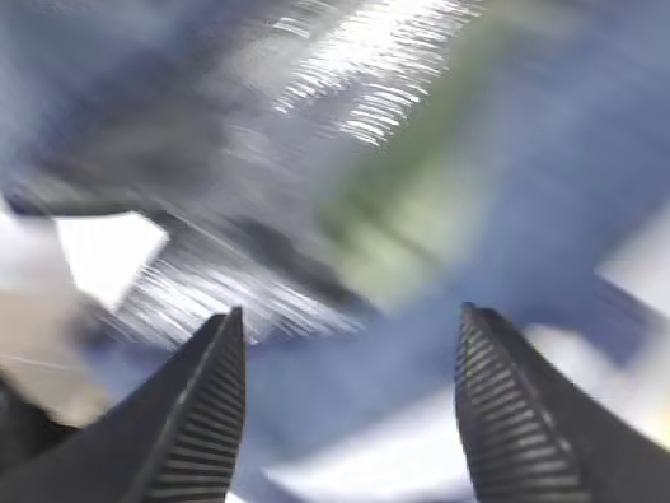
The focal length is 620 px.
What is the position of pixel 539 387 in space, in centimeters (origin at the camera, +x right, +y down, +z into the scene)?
(2.9, 1.9, 8.8)

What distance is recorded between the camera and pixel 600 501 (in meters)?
0.063

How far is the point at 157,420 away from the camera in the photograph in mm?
81

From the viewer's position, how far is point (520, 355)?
9.6cm

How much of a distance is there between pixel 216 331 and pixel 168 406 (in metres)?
0.022

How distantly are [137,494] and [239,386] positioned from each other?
5.0 centimetres

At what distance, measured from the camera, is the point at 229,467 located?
111 mm

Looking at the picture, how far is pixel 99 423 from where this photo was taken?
0.263ft

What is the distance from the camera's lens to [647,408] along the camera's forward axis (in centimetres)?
23.7

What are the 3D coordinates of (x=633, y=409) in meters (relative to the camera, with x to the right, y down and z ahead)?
(0.114, 0.060, 0.240)

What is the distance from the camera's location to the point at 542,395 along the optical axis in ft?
0.281

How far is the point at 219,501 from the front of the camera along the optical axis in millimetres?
105

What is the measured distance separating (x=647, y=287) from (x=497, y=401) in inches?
7.02

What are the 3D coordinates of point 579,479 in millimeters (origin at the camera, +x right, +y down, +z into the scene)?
(26, 24, 67)

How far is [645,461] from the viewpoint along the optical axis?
0.232 ft
